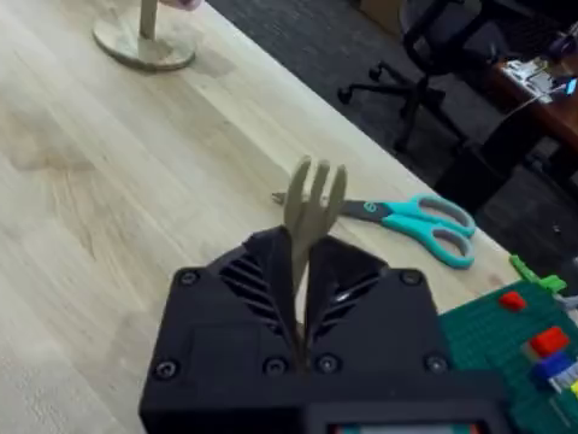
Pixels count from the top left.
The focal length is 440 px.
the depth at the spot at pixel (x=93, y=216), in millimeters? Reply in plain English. The range from the camera to the spot at pixel (x=93, y=216) is 306 millimeters.
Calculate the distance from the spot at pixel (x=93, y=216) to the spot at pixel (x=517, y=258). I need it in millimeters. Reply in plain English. The actual distance between the spot at pixel (x=93, y=216) and the spot at pixel (x=517, y=258) is close to 382 millimeters.
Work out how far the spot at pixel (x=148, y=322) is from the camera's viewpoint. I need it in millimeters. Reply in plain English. Along the camera's viewing axis, the spot at pixel (x=148, y=322) is 273 millimeters out.
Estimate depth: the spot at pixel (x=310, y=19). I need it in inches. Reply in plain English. The spot at pixel (x=310, y=19) has a depth from the camera of 103.4 inches.
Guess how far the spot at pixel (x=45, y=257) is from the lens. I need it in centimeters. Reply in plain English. Looking through the camera, the spot at pixel (x=45, y=257) is about 27.7 centimeters away.
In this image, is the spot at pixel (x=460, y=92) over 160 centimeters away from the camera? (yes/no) yes
